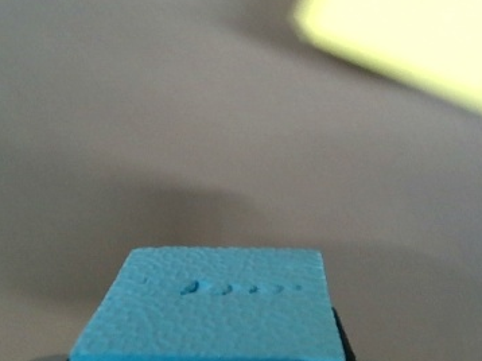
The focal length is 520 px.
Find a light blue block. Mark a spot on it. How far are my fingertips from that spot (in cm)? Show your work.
Where the fingertips would meet: pixel (221, 347), depth ≈ 16.4 cm
Light blue block: pixel (210, 345), depth ≈ 11.3 cm
Ahead = object depth - fingertip depth = 11.3 - 16.4 = -5.1 cm
Right of the fingertips ≈ 0.1 cm
Down from the fingertips ≈ -2.0 cm
Straight-line distance = sqrt(ahead^2 + right^2 + down^2) = sqrt((-5.1)^2 + 0.1^2 + (-2.0)^2) = 5.5 cm
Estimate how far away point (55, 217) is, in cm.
23.6
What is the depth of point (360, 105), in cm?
22.0
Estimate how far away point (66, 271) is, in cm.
24.2
